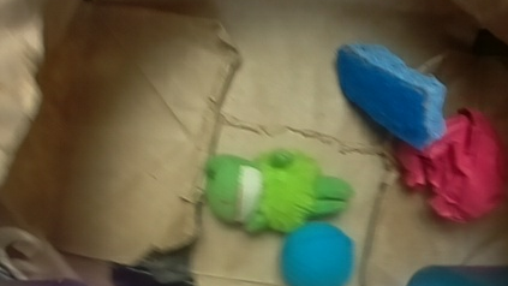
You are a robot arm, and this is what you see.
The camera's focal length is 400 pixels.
The green plush toy at [276, 190] length, in centimetres? Round it.
8 cm
Check whether the width of the green plush toy at [276, 190] is under 8 cm. Return a boolean.
true
Which is closer: the blue ball at [316, 256], the brown paper bag at [93, 82]?
the blue ball
